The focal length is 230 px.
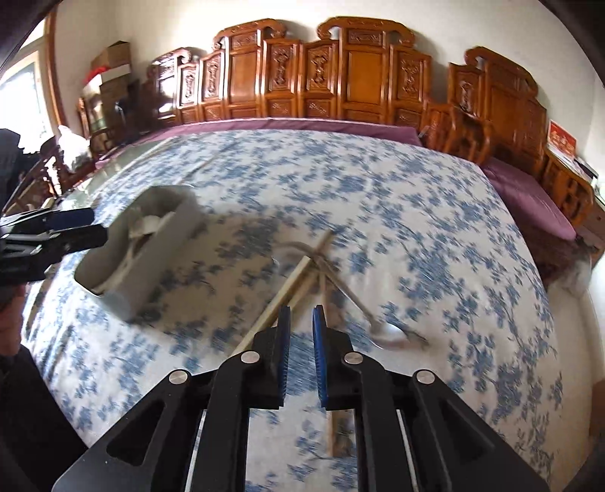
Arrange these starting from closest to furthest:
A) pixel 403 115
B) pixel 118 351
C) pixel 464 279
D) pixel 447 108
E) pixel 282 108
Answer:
1. pixel 118 351
2. pixel 464 279
3. pixel 447 108
4. pixel 403 115
5. pixel 282 108

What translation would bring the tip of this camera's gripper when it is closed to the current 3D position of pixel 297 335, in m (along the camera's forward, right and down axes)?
(0.081, -0.005, 0.039)

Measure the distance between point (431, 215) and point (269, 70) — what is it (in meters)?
1.28

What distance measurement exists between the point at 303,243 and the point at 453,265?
0.20 metres

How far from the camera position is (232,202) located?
0.36 metres

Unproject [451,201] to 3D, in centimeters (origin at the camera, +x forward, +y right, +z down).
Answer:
(35.8, 27.9, -10.1)

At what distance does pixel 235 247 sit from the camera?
0.29 meters

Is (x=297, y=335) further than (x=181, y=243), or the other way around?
(x=181, y=243)

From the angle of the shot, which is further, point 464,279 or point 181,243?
point 181,243

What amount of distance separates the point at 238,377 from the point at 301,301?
17.0 cm

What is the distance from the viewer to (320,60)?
92.1 cm

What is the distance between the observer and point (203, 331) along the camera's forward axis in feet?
0.70

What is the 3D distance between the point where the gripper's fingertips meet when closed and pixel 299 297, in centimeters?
11.0

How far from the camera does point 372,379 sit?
0.220 ft

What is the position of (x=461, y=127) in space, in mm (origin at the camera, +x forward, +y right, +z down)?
(497, 481, -384)

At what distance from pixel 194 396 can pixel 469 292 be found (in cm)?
29.2

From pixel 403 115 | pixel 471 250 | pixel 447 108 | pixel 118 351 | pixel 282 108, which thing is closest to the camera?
pixel 118 351

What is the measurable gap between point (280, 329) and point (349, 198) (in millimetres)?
301

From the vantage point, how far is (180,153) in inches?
22.41

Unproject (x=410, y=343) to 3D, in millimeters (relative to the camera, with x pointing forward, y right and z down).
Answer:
(195, 106, 85)

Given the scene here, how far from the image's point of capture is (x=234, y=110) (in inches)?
47.65

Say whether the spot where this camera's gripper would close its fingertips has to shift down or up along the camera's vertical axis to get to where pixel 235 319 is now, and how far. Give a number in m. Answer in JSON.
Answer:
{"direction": "down", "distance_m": 0.028}

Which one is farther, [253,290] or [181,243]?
[181,243]

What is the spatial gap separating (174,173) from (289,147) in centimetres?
28.5

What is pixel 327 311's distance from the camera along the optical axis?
0.23 metres

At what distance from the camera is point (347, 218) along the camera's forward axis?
323mm

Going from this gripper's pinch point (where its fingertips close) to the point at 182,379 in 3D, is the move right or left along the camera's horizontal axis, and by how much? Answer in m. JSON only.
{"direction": "left", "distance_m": 0.041}
